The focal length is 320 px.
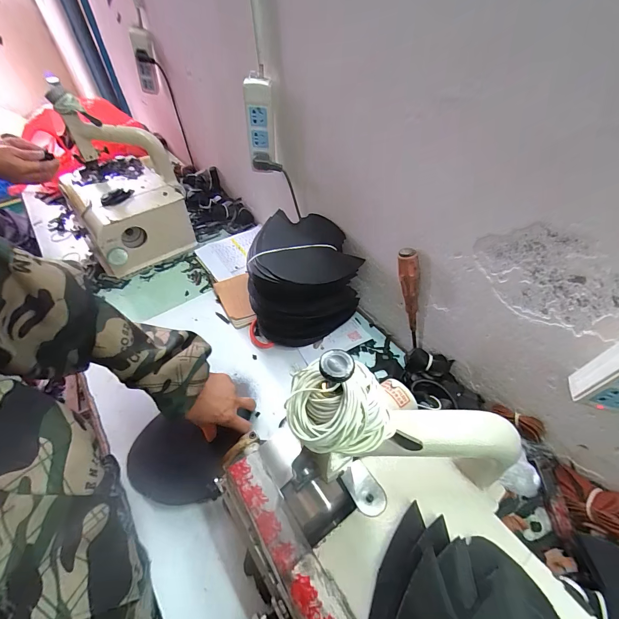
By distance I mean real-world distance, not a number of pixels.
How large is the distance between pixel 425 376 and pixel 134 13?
1.085 m

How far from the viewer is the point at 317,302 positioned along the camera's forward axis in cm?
57.0

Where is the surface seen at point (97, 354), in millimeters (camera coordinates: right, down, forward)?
(-236, 50, 358)

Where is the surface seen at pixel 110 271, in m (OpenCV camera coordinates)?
(-0.471, -0.090, 0.761)

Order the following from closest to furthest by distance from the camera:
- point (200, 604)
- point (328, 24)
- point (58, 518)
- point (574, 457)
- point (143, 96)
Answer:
point (58, 518) → point (328, 24) → point (200, 604) → point (574, 457) → point (143, 96)

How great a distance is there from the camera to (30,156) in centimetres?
72.5

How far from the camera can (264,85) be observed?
1.791 feet

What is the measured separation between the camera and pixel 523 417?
1.584ft

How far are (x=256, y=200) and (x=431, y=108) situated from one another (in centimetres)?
88.3

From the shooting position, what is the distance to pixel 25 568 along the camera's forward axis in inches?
8.63

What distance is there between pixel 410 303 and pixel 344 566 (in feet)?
1.238

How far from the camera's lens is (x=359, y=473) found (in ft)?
1.222

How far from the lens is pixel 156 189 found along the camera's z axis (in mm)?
798

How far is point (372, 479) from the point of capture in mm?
369

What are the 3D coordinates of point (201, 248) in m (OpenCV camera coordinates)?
(-0.285, -0.162, 0.851)

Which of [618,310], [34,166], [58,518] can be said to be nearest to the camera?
[58,518]

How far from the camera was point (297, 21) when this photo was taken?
29.2 cm

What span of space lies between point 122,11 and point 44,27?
1.724 meters

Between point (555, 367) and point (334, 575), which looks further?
point (555, 367)

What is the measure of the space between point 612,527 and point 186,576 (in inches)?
21.51

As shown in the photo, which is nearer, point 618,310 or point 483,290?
point 618,310

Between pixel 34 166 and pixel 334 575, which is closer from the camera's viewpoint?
pixel 334 575

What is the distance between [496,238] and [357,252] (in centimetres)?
27.3
